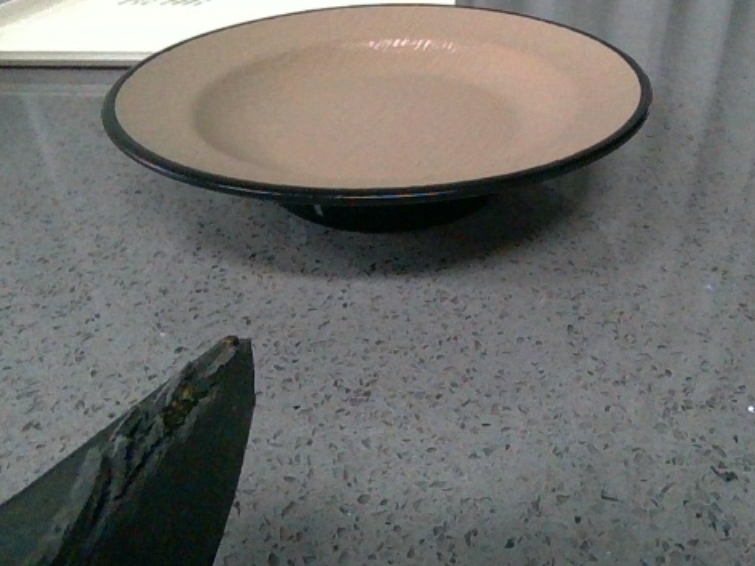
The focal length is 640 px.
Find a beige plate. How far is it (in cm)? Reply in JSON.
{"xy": [373, 93], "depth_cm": 33.5}
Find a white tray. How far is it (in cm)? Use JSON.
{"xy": [175, 16], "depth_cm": 54.6}
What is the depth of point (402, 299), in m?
0.217
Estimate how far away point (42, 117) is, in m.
0.360
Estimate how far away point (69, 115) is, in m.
0.361
